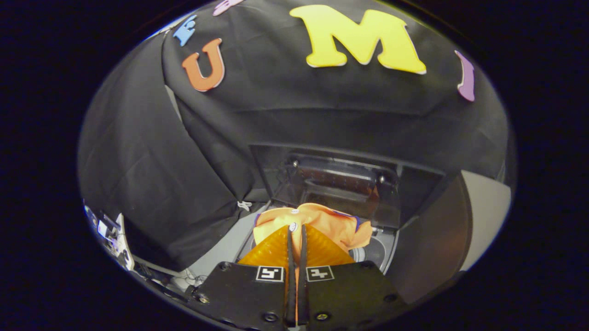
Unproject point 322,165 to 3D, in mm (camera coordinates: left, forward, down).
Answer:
(-39, 244, -3)

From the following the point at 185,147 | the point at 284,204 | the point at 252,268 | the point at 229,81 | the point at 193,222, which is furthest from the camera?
the point at 193,222

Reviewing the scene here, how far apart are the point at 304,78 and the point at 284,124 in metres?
0.238

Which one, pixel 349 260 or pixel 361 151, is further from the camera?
pixel 361 151

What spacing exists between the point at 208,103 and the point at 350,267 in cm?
86.3

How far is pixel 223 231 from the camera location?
0.987 meters

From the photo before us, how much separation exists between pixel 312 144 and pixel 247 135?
33.6 centimetres

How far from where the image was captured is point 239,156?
34.44 inches

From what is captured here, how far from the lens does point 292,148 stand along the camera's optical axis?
0.803 ft

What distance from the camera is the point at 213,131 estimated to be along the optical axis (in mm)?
750

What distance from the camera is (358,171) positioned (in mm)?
224

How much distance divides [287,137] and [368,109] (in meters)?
0.365

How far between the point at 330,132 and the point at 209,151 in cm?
77.6

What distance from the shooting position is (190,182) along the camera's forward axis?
78.6 cm

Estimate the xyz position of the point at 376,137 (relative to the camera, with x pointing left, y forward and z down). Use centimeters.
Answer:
(-28.6, 48.5, -12.7)

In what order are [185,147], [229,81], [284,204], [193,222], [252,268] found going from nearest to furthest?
[252,268], [284,204], [229,81], [185,147], [193,222]

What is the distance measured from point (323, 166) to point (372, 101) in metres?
0.340

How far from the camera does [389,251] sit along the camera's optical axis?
0.795 ft

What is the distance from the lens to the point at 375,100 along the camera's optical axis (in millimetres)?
378

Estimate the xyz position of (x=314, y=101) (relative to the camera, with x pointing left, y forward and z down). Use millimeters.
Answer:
(-54, 462, -259)

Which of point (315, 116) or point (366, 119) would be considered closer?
point (366, 119)

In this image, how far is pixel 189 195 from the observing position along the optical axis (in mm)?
798

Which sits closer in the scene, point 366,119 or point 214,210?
point 366,119
